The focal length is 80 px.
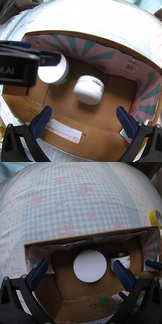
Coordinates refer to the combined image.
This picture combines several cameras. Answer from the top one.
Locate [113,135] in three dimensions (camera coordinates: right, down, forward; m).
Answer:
(0.074, 0.123, 0.131)

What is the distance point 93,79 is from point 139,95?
0.117 metres

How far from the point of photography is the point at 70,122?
0.492 feet

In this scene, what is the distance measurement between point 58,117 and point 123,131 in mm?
157

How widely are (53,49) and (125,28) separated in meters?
0.250

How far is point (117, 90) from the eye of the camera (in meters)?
0.167

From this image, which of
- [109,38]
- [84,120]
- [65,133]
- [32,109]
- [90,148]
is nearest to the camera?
[90,148]

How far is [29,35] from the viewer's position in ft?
0.440

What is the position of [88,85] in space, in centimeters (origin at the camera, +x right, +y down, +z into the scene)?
(1.4, 0.8, 13.4)

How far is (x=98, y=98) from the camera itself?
132 mm

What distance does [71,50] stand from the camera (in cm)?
15.6

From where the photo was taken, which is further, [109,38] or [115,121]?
[109,38]

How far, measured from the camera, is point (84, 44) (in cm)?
11.9

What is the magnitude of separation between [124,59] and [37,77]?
22.6 centimetres

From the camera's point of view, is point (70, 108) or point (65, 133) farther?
point (70, 108)

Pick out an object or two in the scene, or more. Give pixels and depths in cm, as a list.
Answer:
- black lid (95, 76): 14.4 cm
- white lid (53, 72): 14.4 cm
- open cardboard box (95, 125): 16.2 cm

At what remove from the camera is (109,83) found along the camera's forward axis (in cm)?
17.3

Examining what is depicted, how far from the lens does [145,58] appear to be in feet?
0.257
